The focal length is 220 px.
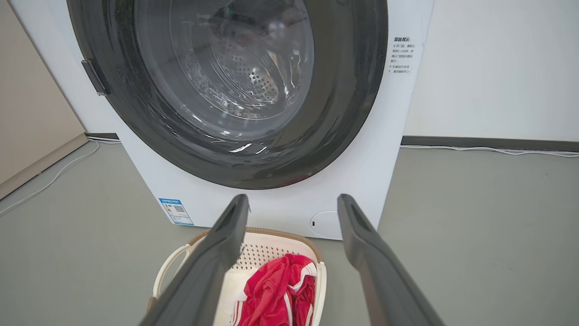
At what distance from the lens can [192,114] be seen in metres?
0.46

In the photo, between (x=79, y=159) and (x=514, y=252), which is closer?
(x=514, y=252)

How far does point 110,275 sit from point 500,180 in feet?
4.06

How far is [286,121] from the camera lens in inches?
15.90

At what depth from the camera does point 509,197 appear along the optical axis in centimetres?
67.1

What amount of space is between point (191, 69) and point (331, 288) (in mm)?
551

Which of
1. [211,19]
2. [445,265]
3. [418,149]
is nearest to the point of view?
[211,19]

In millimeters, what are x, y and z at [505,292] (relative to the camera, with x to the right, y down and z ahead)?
(478, 247, 472)

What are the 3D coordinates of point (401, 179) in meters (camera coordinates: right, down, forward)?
(0.393, -0.005, 0.784)

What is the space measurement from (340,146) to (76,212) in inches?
39.86

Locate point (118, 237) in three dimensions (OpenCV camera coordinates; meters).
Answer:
(-0.551, 0.184, 0.709)

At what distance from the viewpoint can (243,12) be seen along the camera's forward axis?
0.35 meters

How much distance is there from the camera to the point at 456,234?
596mm

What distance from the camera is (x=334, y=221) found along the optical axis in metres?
0.57

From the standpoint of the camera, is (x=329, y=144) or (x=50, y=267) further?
(x=50, y=267)

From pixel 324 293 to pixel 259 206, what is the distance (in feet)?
0.89

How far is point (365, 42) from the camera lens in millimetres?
299

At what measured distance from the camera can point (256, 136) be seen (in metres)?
0.43

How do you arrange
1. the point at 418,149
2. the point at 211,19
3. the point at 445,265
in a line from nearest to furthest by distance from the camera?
the point at 211,19 → the point at 445,265 → the point at 418,149

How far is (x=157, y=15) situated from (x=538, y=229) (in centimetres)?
100.6

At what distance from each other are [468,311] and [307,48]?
0.60 metres

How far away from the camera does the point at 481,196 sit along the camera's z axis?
2.252ft
